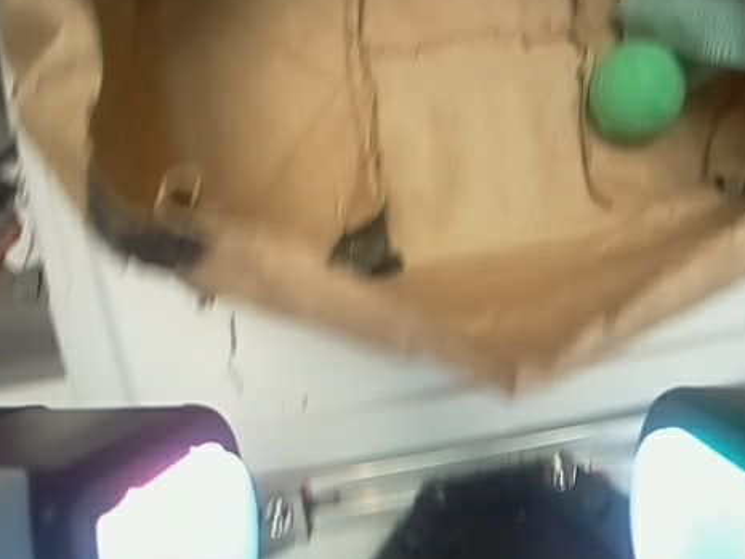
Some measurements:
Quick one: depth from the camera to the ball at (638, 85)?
23 centimetres
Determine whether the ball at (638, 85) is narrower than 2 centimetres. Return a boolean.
False
